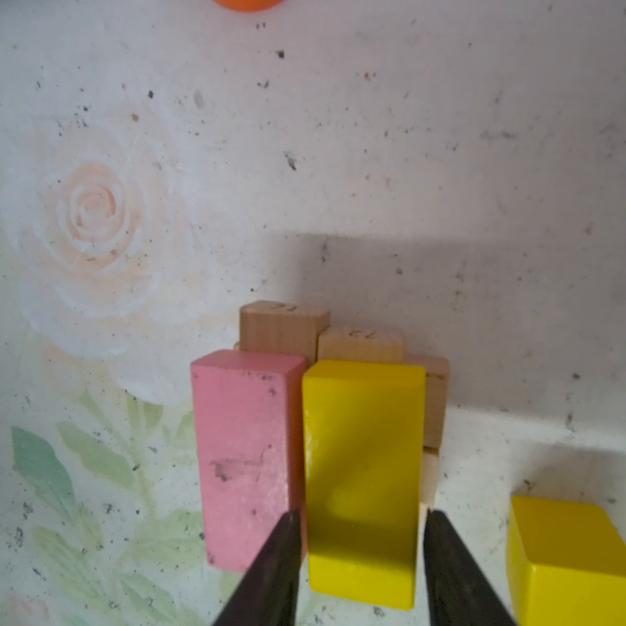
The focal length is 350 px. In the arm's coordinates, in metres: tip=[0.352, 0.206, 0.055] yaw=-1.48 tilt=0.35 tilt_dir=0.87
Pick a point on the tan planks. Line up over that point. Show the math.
Tan planks: pixel (284, 327)
Where the gripper would land: (358, 531)
Error right in the image ~ -0.026 m
Error up in the image ~ 0.049 m
Image right, in the arm's axes = (cos(yaw), sin(yaw)) = (cos(-1.48), sin(-1.48)) = (0.091, -0.996)
Image up, in the arm's axes = (-sin(yaw), cos(yaw)) = (0.996, 0.091)
Move = error right * image right + error up * image up = -0.026 * (0.091, -0.996) + 0.049 * (0.996, 0.091) = (0.046, 0.030) m
New position = tip + move = (0.352, 0.206) + (0.046, 0.030) = (0.398, 0.236) m
Length of the move = sqrt(0.046**2 + 0.030**2) = 0.055 m
Lined up to begin with (within 0.02 m)? 0.055 >= 0.02, so no
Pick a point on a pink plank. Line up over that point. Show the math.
Pink plank: pixel (244, 455)
Where the gripper would land: (358, 531)
Error right in the image ~ -0.032 m
Error up in the image ~ 0.018 m
Image right, in the arm's axes = (cos(yaw), sin(yaw)) = (cos(-1.48), sin(-1.48)) = (0.091, -0.996)
Image up, in the arm's axes = (-sin(yaw), cos(yaw)) = (0.996, 0.091)
Move = error right * image right + error up * image up = -0.032 * (0.091, -0.996) + 0.018 * (0.996, 0.091) = (0.015, 0.034) m
New position = tip + move = (0.352, 0.206) + (0.015, 0.034) = (0.367, 0.240) m
Length of the move = sqrt(0.015**2 + 0.034**2) = 0.037 m
Lined up to begin with (within 0.02 m)? 0.037 >= 0.02, so no
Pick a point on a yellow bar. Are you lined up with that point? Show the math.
Yellow bar: pixel (359, 460)
Where the gripper would land: (358, 531)
Error right in the image ~ 0.001 m
Error up in the image ~ 0.021 m
Image right, in the arm's axes = (cos(yaw), sin(yaw)) = (cos(-1.48), sin(-1.48)) = (0.091, -0.996)
Image up, in the arm's axes = (-sin(yaw), cos(yaw)) = (0.996, 0.091)
Move = error right * image right + error up * image up = 0.001 * (0.091, -0.996) + 0.021 * (0.996, 0.091) = (0.021, 0.001) m
New position = tip + move = (0.352, 0.206) + (0.021, 0.001) = (0.373, 0.207) m
Length of the move = sqrt(0.021**2 + 0.001**2) = 0.021 m
Lined up (within 0.02 m)? 0.021 >= 0.02, so no
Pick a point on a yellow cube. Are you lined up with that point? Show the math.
Yellow cube: pixel (572, 563)
Where the gripper would land: (358, 531)
Error right in the image ~ 0.058 m
Error up in the image ~ -0.011 m
Image right, in the arm's axes = (cos(yaw), sin(yaw)) = (cos(-1.48), sin(-1.48)) = (0.091, -0.996)
Image up, in the arm's axes = (-sin(yaw), cos(yaw)) = (0.996, 0.091)
Move = error right * image right + error up * image up = 0.058 * (0.091, -0.996) + (-0.011) * (0.996, 0.091) = (-0.006, -0.059) m
New position = tip + move = (0.352, 0.206) + (-0.006, -0.059) = (0.346, 0.147) m
Length of the move = sqrt((-0.006)**2 + (-0.059)**2) = 0.059 m
Lined up (within 0.02 m)? 0.059 >= 0.02, so no
